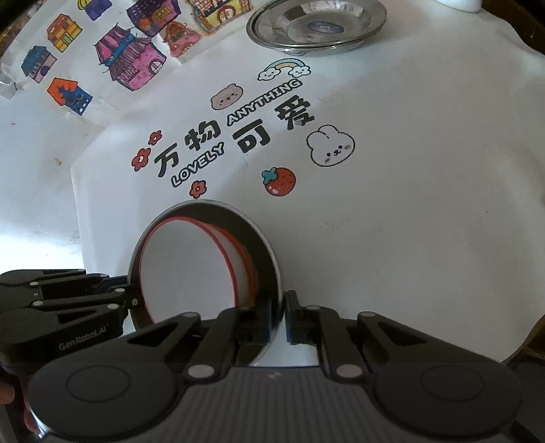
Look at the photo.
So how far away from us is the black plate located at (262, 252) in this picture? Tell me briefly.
It's roughly 13.6 centimetres from the lens.
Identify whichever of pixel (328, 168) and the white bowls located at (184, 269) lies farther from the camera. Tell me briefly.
Pixel (328, 168) is further.
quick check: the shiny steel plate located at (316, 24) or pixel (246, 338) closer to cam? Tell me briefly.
Pixel (246, 338) is closest.
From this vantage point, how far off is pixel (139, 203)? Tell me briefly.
Around 25.3 centimetres.
